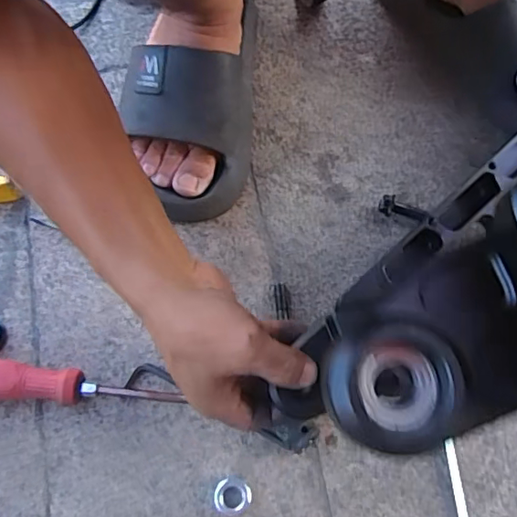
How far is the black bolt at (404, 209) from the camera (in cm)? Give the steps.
Endpoints: (377, 205), (431, 218)
Physical span ≈ 4.7 cm
Span in pixels = √((431 - 377)² + (218 - 205)²) = 56 px
Focal length ≈ 540 px
Depth = focal length · physical span / span in pixels = 540 · 4.7 / 56 = 45.3 cm
